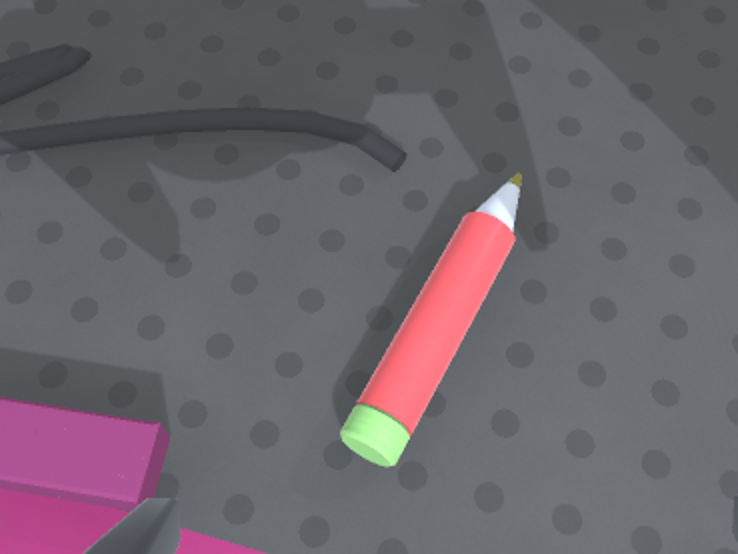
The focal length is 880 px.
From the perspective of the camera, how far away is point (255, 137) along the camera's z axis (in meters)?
0.26

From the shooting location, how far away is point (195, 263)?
241 mm

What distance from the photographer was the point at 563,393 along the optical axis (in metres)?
0.23

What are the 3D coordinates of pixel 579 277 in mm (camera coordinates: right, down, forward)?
(58, 0, 239)

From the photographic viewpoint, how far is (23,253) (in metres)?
0.24

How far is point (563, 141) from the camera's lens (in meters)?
0.26

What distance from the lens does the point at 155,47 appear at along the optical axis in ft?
0.90

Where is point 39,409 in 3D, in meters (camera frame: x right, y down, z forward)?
(-0.077, 0.031, 0.207)

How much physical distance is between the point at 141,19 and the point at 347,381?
0.458ft

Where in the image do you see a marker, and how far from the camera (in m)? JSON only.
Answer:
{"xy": [433, 331], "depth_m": 0.216}

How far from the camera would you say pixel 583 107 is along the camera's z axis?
265 mm

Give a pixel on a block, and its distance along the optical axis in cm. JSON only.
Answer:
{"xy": [49, 451], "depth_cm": 20.3}

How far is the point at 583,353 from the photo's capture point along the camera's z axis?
22.9 centimetres
